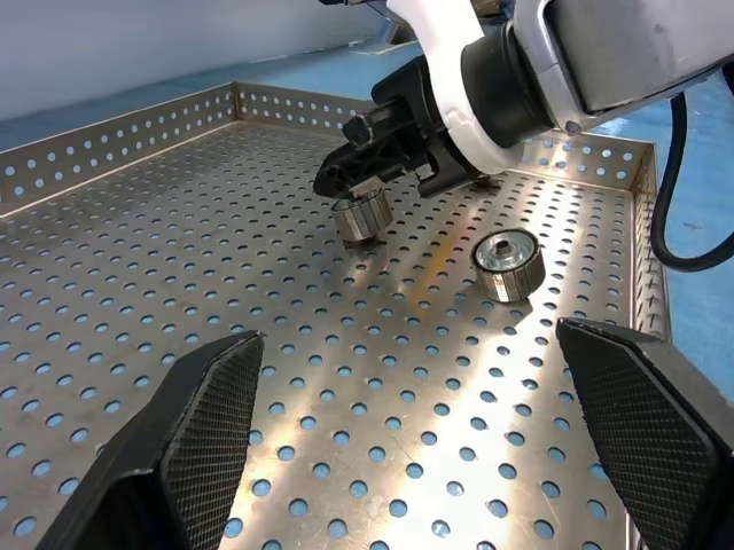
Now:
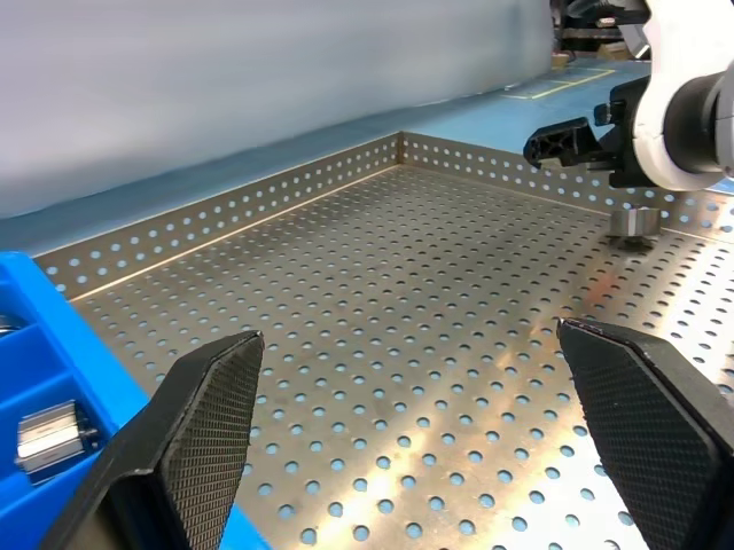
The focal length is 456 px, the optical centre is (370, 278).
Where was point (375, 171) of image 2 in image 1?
[209, 128]
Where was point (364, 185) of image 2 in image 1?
[196, 144]
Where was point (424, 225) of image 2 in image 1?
[269, 182]
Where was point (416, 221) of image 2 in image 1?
[259, 179]
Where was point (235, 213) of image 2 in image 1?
[20, 184]
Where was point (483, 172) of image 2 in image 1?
[330, 123]
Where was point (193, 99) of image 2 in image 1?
out of view
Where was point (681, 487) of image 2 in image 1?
on the gripper
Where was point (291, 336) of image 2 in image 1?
[103, 328]
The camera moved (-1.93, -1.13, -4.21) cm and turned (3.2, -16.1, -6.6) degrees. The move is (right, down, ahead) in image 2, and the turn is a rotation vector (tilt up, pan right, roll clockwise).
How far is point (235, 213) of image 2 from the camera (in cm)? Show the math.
In image 1: (20, 184)
Lens distortion: too large to triangulate
Estimated depth ≈ 43.4 cm
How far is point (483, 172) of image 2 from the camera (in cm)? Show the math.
In image 1: (330, 123)
Lens distortion: small
Corrected for the turn = (330, 123) rotated by (-3.2, 16.1, 6.6) degrees = (476, 152)
Shift in y = 152 - 172 = -20 px
Pixels from centre = 152 - 278 = -126 px
Depth = (focal length * move down - pixels from centre * move ahead) / shift = (456 * (-1.13) - (-126) * (-4.21)) / (-20) = (-515.28 - 530.46) / (-20) = -1045.74 / (-20) = 52.3 cm
